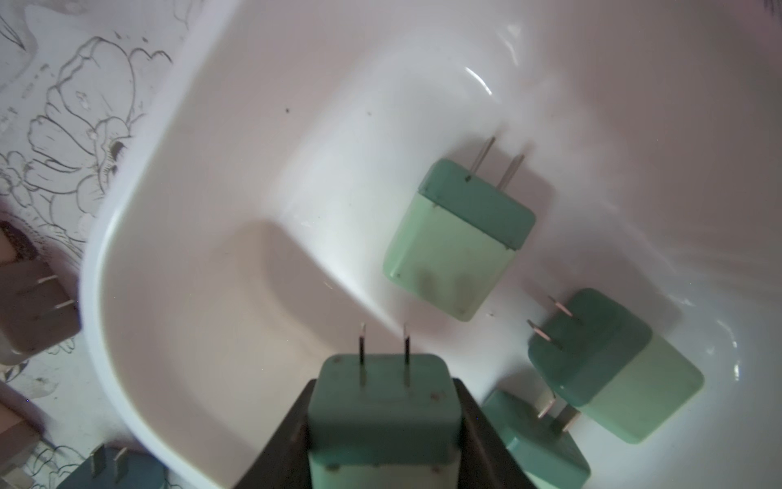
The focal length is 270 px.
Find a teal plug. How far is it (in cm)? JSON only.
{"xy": [465, 228], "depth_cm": 9.8}
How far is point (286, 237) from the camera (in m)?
0.130
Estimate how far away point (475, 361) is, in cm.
13.8
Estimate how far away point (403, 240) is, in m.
0.102
